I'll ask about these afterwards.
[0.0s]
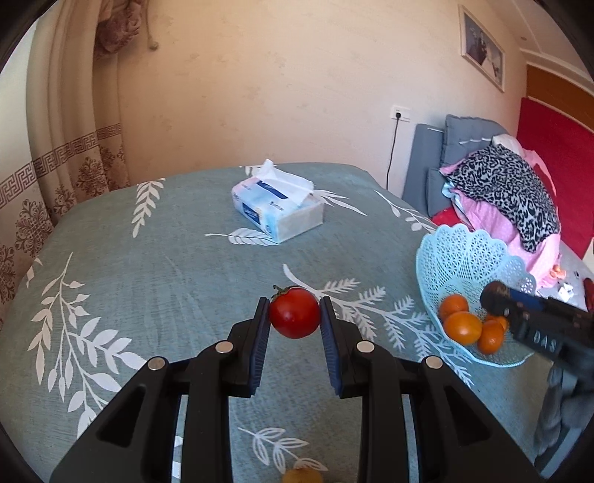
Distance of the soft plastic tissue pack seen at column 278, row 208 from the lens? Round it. About 31 cm.
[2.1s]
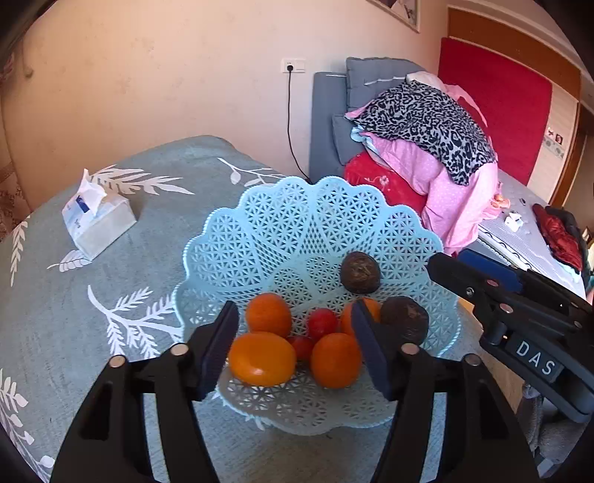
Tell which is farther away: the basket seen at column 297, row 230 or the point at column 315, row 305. The basket seen at column 297, row 230.
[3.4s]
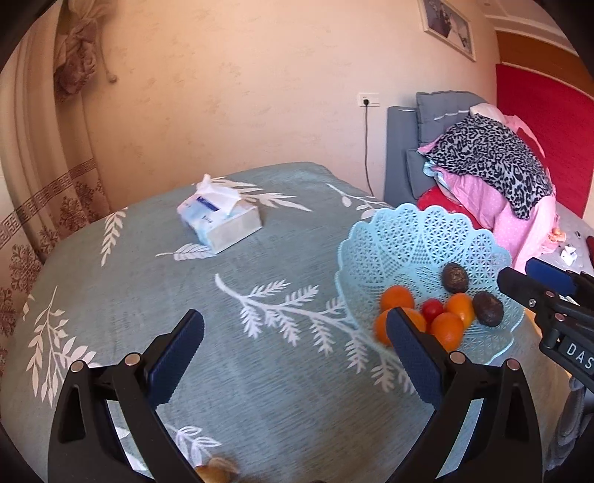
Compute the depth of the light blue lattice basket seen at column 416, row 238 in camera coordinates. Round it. About 27 cm.
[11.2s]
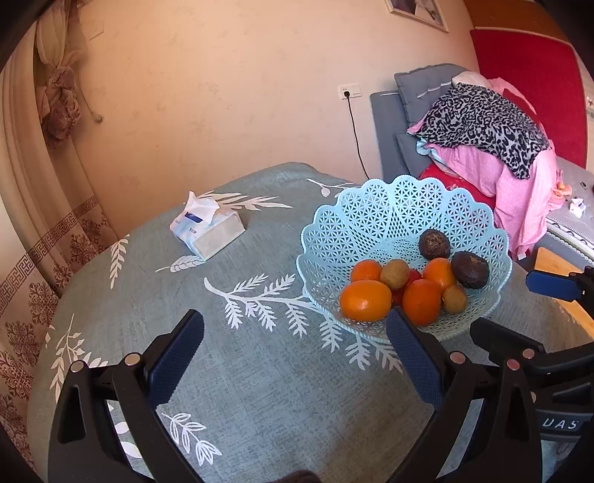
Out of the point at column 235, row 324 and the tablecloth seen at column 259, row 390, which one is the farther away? The point at column 235, row 324.
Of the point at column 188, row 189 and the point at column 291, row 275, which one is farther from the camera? The point at column 188, row 189.
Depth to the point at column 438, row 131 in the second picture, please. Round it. About 86 cm.
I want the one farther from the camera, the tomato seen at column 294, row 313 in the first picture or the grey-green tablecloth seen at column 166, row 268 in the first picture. The grey-green tablecloth.
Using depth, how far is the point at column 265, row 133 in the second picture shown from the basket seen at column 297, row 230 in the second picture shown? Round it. About 119 cm.
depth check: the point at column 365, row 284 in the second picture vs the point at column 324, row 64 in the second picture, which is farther The point at column 324, row 64 in the second picture.
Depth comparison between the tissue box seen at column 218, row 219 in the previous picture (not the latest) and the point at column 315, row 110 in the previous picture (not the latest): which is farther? The point at column 315, row 110 in the previous picture (not the latest).
